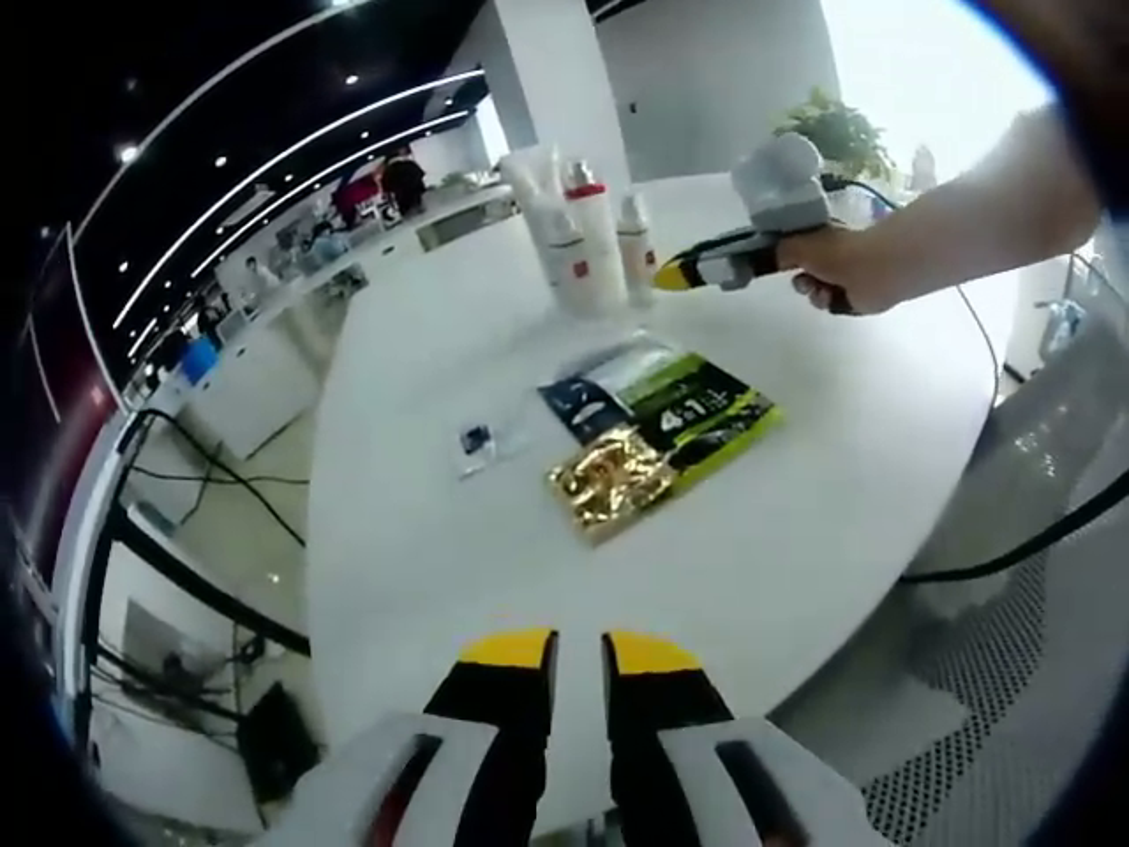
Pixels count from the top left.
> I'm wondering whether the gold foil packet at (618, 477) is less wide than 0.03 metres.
no
